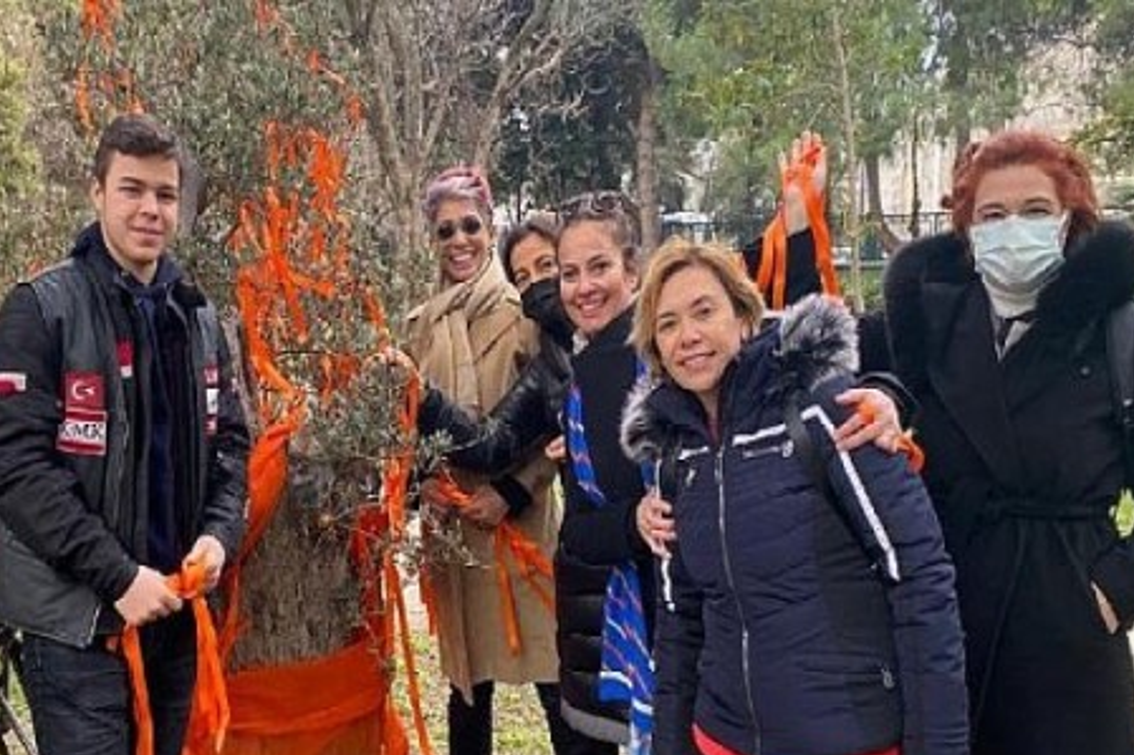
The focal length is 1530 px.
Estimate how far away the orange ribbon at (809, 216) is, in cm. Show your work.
Endpoints: (807, 132), (823, 292)
Actual span ≈ 35.5 cm
Span in pixels = sqrt((823 - 807)^2 + (292 - 132)^2) = 161 px
Depth = focal length * actual span / span in pixels = 1530 * 35.5 / 161 = 337.4 cm
